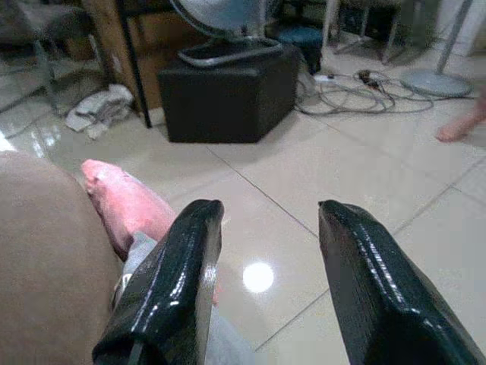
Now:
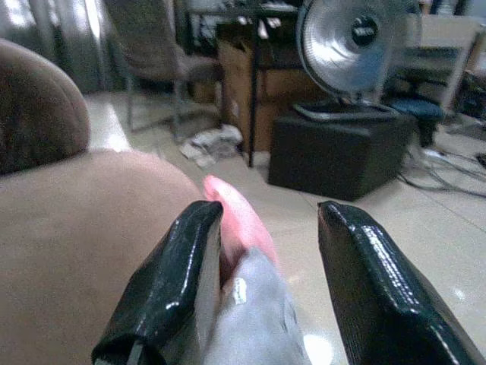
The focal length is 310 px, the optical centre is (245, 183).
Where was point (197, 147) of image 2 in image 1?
[84, 117]
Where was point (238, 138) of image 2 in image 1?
[129, 97]
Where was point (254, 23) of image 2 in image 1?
out of view
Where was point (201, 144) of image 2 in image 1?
[88, 112]
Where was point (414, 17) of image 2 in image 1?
out of view
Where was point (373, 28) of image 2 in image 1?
out of view
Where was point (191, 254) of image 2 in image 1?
on the gripper
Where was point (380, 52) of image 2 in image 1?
out of view
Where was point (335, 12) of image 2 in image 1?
out of view
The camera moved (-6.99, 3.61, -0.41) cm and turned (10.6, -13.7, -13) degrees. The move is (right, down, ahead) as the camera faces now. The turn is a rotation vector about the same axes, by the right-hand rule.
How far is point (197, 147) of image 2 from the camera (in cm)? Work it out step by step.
Same point in image 1: (84, 117)
Lens distortion: small
With the camera's turn undone = (84, 117) rotated by (-10.6, 13.7, 13) degrees = (182, 155)
Shift in x = 182 − 197 = -15 px
Pixels from centre = 182 − 245 = -63 px
Depth = (focal length × move right − pixels from centre × move ahead) / shift = (310 × (-6.99) − (-63) × (-0.41)) / (-15) = (-2166.9 − 25.83) / (-15) = -2192.73 / (-15) = 146.2 cm
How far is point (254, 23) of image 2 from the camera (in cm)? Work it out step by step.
Same point in image 1: out of view, so can't triangulate
Depth by eye ≈ 111.5 cm
